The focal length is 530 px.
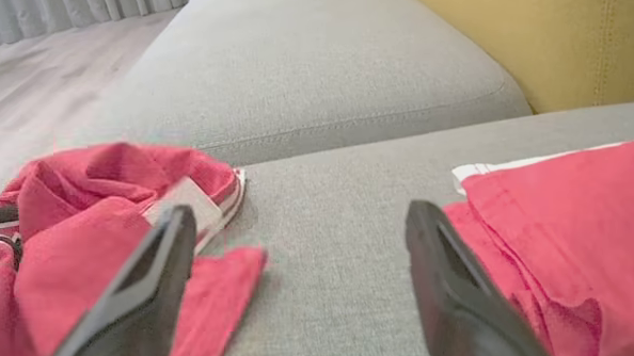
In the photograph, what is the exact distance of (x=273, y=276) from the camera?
273 millimetres

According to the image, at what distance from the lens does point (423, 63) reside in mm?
634

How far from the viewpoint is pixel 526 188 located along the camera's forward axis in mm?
257

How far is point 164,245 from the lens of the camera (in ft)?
0.312

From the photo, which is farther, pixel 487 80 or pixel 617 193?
pixel 487 80

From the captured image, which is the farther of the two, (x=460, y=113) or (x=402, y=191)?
(x=460, y=113)

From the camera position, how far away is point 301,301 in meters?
0.254

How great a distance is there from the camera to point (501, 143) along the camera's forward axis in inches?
15.49

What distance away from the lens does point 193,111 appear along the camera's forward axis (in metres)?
0.609

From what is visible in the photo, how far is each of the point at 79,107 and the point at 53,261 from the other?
6.178 feet

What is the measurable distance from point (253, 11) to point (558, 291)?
90.8 cm

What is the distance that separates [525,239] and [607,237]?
0.031 meters

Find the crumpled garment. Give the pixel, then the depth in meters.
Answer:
(35,285), 0.222 meters

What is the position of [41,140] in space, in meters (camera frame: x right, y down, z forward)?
(-0.896, -0.124, 1.664)

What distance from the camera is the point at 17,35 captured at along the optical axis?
3.567 m

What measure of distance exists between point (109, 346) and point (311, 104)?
0.522 meters

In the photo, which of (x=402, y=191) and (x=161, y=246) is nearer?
(x=161, y=246)

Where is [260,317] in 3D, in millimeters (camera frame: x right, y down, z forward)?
(-27, 66, 247)
